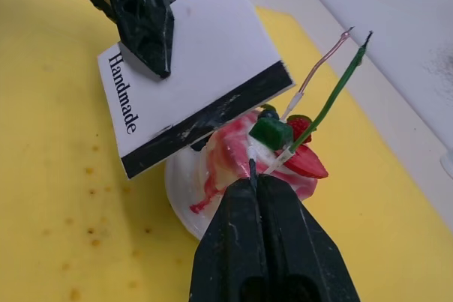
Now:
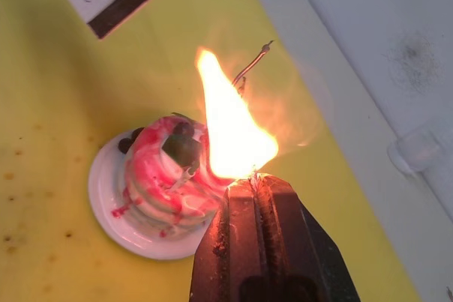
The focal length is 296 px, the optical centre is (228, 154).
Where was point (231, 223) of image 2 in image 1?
on the gripper
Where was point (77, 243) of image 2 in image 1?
[157, 240]
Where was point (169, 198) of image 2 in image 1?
hidden
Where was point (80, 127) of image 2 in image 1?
hidden
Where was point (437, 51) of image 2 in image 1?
out of view
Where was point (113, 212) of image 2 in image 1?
[192, 208]
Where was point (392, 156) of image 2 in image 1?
[447, 167]
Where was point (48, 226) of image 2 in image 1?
[128, 221]
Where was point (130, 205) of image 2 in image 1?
[212, 198]
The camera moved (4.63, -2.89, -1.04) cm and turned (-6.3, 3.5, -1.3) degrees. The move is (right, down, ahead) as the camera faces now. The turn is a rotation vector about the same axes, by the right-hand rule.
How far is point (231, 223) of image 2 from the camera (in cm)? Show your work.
Match in image 1: it moves with the camera, so can't triangulate
Estimated depth ≈ 7.1 cm
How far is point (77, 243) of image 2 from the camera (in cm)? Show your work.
Match in image 1: (157, 240)
Lens distortion: small
Corrected for the turn = (157, 240) rotated by (6.3, -3.5, 1.3) degrees = (138, 205)
Disparity in x = 138 - 77 = 61 px
Pixels from centre = 138 - 228 = -90 px
Depth = (focal length · move right - pixels from centre · move ahead) / disparity = (296 · 4.63 - (-90) · (-1.04)) / 61 = (1370.48 - 93.6) / 61 = 1276.88 / 61 = 20.9 cm
